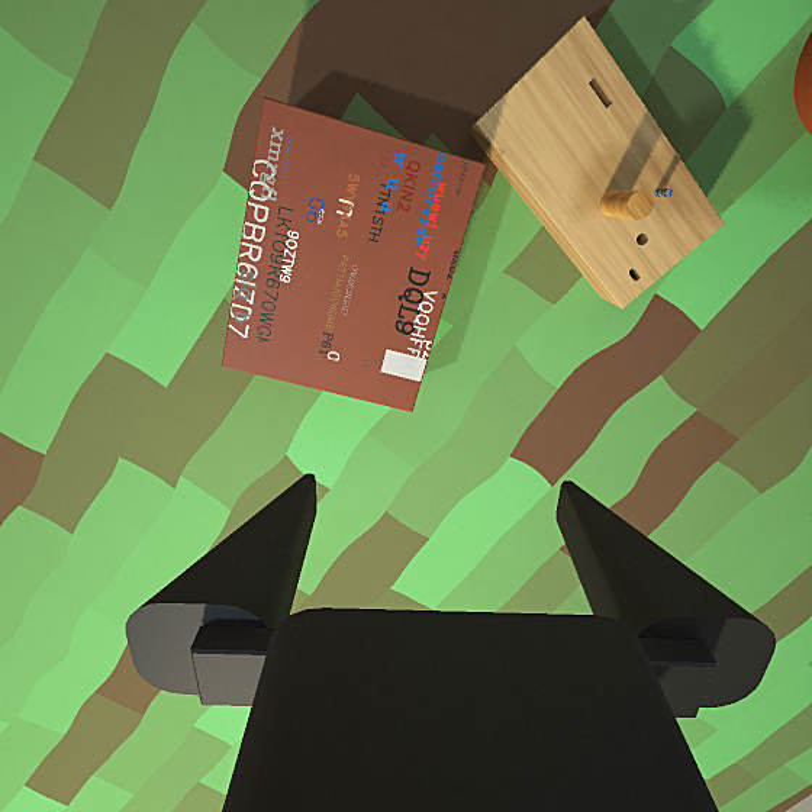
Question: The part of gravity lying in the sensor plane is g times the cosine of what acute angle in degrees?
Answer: 68°

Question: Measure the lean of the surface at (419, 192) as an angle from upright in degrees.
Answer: 90°

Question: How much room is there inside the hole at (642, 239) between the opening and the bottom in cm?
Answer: 1.0cm

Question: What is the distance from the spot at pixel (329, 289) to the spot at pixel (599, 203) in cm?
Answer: 16.9cm

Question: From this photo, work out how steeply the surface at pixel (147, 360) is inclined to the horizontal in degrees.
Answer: 0°

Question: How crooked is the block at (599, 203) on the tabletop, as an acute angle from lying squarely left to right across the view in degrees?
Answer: 47°

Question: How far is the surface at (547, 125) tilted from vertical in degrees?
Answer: 90°

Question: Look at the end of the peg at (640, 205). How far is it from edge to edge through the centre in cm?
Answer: 1.4cm

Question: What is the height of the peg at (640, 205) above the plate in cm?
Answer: 4.1cm

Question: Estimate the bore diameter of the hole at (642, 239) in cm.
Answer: 0.7cm

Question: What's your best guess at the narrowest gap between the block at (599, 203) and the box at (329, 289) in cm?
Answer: 1.3cm

